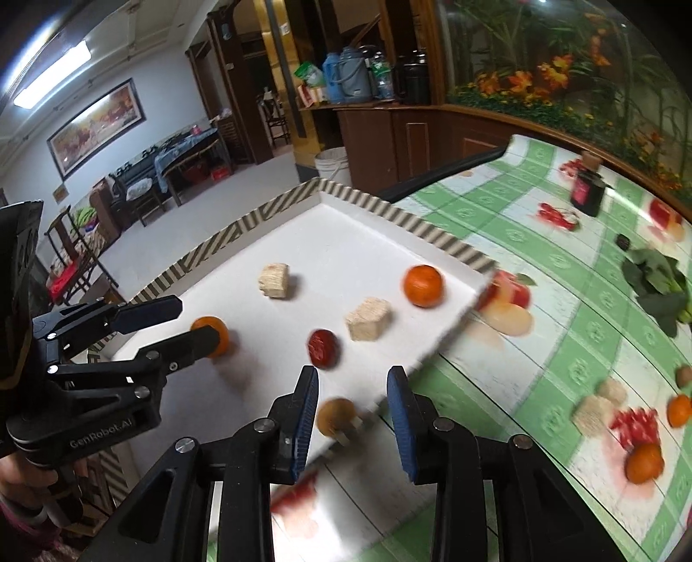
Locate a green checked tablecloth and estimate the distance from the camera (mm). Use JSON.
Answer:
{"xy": [541, 346], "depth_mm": 163}

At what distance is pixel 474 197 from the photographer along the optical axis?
1.005ft

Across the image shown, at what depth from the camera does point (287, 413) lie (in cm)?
8.2

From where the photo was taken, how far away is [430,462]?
0.210ft

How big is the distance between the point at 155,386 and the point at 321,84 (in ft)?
6.044

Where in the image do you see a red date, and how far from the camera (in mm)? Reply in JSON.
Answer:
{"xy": [323, 349], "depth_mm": 172}

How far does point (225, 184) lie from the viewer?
2821mm

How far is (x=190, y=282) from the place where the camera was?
244 millimetres

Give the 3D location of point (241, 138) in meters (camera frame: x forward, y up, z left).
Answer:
(2.853, 2.273, 1.436)

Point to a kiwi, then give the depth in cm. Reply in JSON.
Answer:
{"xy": [335, 416], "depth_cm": 14.0}

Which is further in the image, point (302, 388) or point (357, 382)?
point (357, 382)

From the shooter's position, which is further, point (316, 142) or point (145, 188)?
point (145, 188)

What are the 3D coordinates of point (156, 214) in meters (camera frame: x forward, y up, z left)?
(2.883, 1.318, 2.704)

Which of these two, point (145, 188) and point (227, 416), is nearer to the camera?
point (227, 416)

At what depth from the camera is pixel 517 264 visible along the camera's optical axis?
0.718 ft

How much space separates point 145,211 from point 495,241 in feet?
13.772

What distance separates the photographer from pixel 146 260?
2.069m

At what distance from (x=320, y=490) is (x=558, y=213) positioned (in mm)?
410

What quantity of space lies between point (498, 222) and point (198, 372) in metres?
0.343

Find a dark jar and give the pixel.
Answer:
(587, 190)

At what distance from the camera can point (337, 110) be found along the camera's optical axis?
4.098 ft
